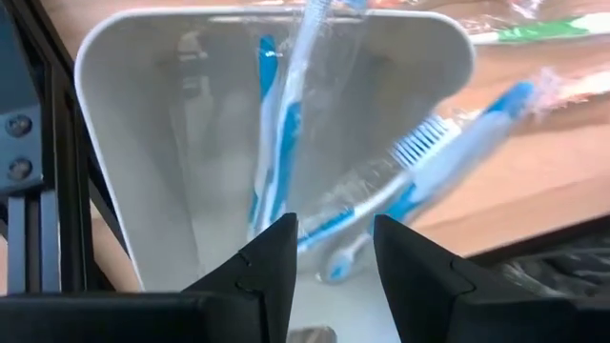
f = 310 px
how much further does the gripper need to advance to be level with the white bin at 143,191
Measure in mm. ~32 millimeters.
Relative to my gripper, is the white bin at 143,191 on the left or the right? Left.
